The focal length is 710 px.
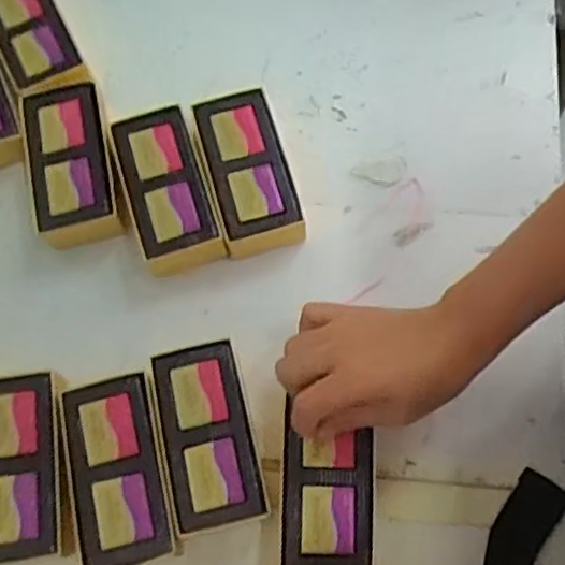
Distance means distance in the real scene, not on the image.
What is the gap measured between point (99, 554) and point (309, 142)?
31.9cm

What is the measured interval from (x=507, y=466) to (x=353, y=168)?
234 millimetres

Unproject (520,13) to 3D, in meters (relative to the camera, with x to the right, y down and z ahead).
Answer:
(0.187, -0.212, 0.566)

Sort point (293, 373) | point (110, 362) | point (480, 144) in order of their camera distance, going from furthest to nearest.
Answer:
point (480, 144) → point (110, 362) → point (293, 373)

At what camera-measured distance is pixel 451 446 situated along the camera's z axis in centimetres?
45.3

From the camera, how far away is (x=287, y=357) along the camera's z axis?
41.0 cm

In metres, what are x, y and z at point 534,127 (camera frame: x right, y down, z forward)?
(0.188, -0.116, 0.532)

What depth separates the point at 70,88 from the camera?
527mm

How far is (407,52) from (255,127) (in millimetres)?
148

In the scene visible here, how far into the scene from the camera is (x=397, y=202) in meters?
0.51

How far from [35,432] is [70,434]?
0.070 feet

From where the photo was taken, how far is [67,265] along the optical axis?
510 mm

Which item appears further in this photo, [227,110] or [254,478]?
[227,110]

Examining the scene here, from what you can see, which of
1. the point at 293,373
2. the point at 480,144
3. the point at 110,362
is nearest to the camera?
the point at 293,373

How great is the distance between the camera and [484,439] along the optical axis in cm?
45.3

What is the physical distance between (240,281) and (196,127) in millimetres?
114

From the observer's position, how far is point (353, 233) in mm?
510

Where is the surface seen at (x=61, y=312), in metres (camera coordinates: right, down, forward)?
(-0.154, 0.021, 0.495)

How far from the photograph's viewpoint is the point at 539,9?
564mm

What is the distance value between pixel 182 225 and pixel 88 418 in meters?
0.14

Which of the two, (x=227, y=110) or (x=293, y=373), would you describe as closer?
(x=293, y=373)

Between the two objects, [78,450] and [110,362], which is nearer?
[78,450]

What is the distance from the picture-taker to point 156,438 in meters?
0.43
